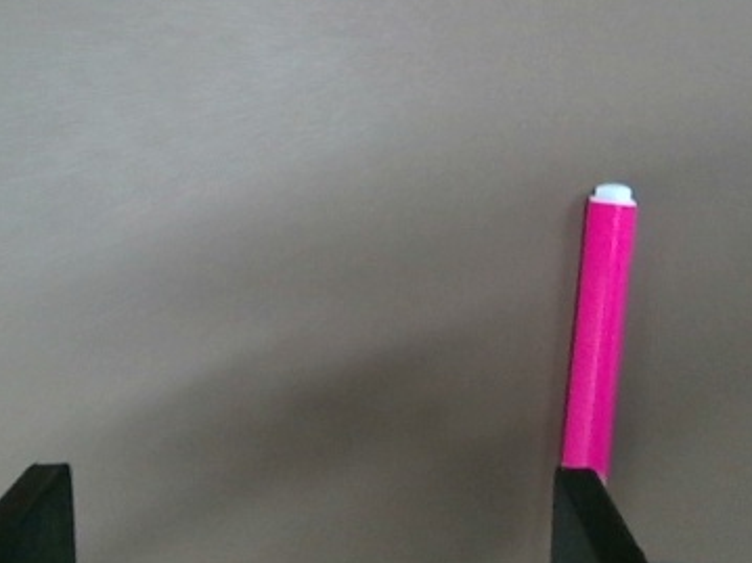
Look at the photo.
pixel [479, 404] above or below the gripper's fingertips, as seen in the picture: above
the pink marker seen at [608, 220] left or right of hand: right
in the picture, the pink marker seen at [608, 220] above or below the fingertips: above
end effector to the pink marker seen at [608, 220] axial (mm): 102
